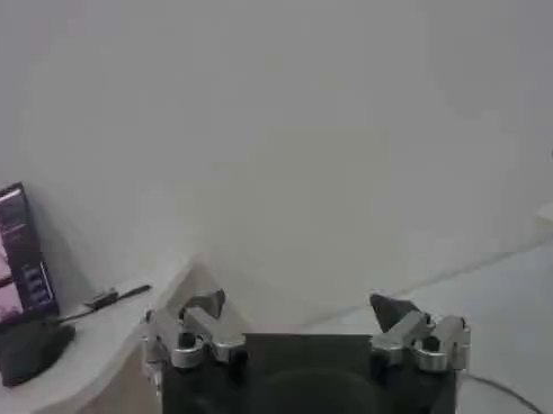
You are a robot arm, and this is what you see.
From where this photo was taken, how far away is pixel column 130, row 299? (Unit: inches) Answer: 22.5 inches
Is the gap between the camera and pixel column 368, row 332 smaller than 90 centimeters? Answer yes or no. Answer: yes
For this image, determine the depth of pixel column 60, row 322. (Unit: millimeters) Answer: 597 millimeters
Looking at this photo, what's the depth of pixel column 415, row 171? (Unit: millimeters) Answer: 609 millimeters
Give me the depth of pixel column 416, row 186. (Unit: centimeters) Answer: 61.5 centimeters
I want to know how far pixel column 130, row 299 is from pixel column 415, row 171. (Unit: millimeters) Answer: 497 millimeters
